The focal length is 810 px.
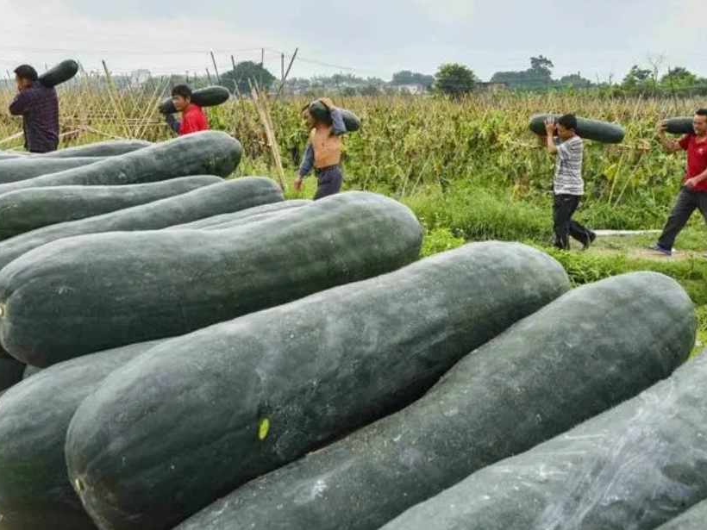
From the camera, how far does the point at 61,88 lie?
40.6 meters

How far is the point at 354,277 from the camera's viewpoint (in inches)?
106

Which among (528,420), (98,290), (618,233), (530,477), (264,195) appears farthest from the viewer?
(618,233)

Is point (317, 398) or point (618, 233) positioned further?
point (618, 233)

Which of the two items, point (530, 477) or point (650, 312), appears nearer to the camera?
point (530, 477)

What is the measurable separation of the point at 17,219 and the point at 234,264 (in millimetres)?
1389

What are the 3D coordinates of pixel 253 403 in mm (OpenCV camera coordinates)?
(-231, 320, 1882)

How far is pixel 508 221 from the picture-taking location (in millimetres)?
12893

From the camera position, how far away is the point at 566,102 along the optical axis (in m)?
25.7

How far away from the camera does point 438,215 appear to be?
513 inches

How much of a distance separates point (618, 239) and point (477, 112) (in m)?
10.3

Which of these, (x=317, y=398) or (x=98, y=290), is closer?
(x=317, y=398)

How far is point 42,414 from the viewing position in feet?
7.17

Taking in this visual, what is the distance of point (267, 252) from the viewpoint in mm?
2561

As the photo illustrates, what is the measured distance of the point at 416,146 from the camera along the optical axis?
58.6 feet

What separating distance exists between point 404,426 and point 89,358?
1.01m

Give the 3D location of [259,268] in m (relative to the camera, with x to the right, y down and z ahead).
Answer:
(-0.29, 0.01, 2.53)

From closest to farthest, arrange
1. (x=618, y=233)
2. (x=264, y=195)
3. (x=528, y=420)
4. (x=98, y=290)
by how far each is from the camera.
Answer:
(x=528, y=420) < (x=98, y=290) < (x=264, y=195) < (x=618, y=233)

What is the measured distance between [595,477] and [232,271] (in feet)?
4.29

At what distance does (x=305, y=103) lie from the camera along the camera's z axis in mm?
25965

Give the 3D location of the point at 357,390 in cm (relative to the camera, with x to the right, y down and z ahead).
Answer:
(1, 31, 201)

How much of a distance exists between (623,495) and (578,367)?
1.69 feet

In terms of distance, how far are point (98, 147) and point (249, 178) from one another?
1528mm
